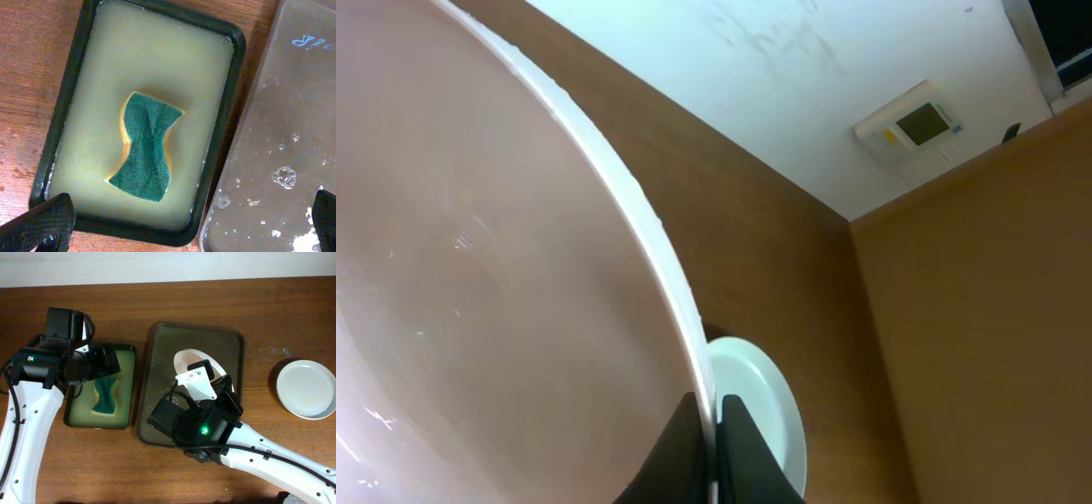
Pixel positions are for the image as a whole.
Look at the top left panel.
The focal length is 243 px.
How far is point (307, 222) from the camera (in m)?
0.36
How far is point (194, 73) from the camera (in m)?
0.32
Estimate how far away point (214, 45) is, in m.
0.32
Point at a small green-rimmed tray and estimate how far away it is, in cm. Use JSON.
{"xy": [231, 97], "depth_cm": 31.9}
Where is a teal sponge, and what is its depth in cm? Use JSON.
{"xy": [145, 146], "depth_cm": 28.8}
